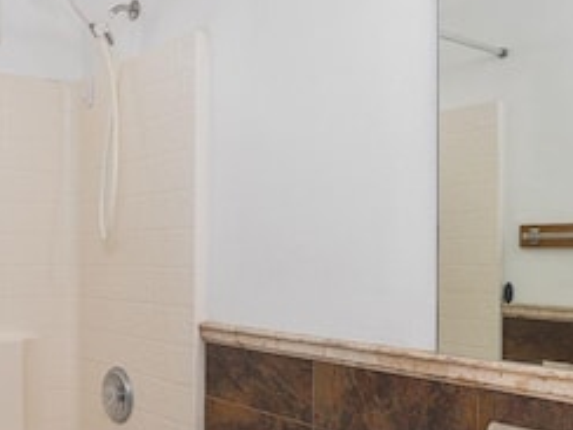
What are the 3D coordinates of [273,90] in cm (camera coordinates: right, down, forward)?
(-4, -30, 177)

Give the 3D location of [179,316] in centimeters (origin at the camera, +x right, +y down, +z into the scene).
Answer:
(-31, 29, 195)

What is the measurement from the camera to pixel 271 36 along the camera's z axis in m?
1.79

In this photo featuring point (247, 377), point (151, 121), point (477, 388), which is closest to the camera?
point (477, 388)

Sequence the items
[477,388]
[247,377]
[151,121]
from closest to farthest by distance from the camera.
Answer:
[477,388], [247,377], [151,121]

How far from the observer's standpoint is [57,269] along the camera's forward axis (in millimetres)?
2419

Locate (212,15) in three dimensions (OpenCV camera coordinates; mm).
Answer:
(-217, -548, 1971)

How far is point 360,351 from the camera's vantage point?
152 cm

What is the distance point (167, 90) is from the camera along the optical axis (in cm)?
205

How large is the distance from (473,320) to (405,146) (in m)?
0.37

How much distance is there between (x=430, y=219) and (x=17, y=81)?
5.20 ft

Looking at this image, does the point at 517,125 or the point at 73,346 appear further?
the point at 73,346

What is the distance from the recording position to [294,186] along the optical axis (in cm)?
171

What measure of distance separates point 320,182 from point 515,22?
1.63 feet

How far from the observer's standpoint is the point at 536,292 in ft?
4.42

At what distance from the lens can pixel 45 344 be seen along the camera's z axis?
7.75ft

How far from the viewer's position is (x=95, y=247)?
7.69 ft

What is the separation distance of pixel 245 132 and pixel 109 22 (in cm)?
86

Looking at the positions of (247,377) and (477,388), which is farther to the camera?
(247,377)

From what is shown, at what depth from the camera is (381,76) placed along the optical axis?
5.08 feet

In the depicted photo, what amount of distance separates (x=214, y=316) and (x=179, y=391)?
252mm

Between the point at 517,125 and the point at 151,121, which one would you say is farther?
the point at 151,121

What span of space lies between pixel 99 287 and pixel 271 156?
89 cm
